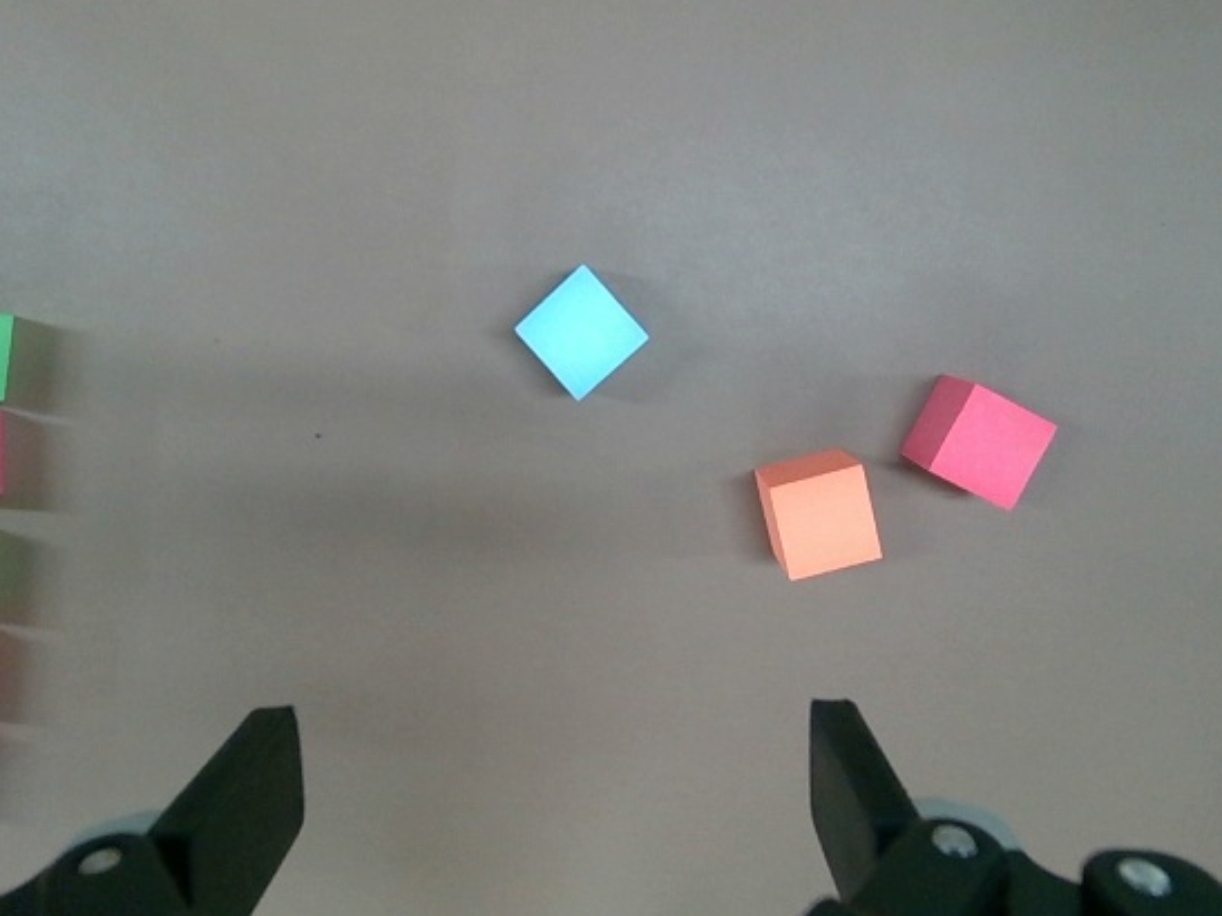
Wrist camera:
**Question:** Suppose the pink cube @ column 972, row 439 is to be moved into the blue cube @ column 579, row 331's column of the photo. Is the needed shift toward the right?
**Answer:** no

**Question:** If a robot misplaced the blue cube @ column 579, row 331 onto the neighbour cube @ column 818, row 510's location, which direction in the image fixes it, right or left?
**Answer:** left

